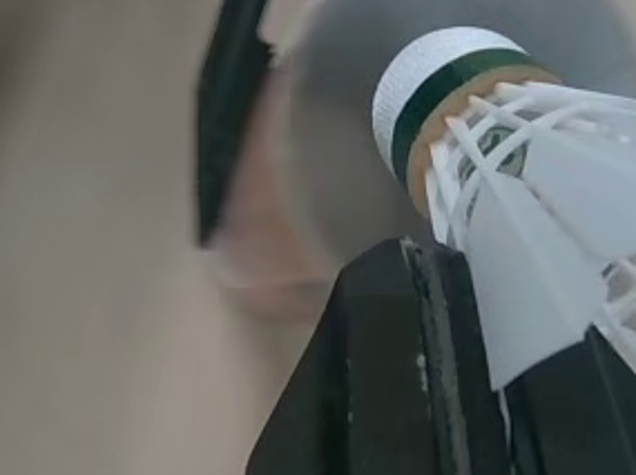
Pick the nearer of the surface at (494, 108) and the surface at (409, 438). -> the surface at (409, 438)
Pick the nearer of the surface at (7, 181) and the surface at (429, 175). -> the surface at (429, 175)
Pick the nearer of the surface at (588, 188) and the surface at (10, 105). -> the surface at (588, 188)
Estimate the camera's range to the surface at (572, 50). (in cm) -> approx. 13.8 cm
